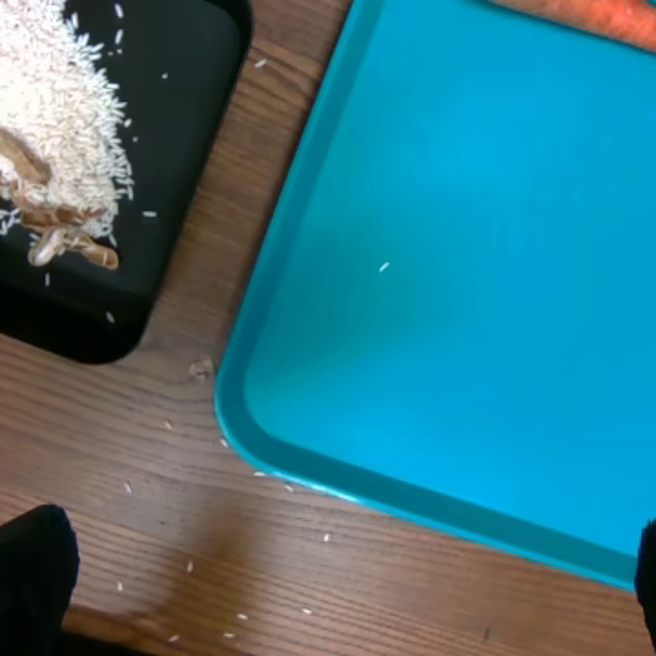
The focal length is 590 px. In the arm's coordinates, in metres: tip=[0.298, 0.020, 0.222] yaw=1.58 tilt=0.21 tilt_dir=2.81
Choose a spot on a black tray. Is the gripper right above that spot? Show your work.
Black tray: pixel (166, 217)
Going straight down, the gripper lands at: (327, 285)
Offset right in the image ≈ -0.081 m
Offset up in the image ≈ 0.035 m
Image right, in the arm's axes = (cos(yaw), sin(yaw)) = (cos(1.58), sin(1.58)) = (-0.009, 1.000)
Image up, in the arm's axes = (-sin(yaw), cos(yaw)) = (-1.000, -0.009)
Move = offset right · image right + offset up · image up = -0.081 · (-0.009, 1.000) + 0.035 · (-1.000, -0.009) = (-0.034, -0.081) m
Target = tip + move = (0.298, 0.020) + (-0.034, -0.081) = (0.264, -0.061) m
Distance to move = √((-0.034)² + (-0.081)²) = 0.088 m
Lined up (within 0.02 m)? 0.088 ≥ 0.02, so no
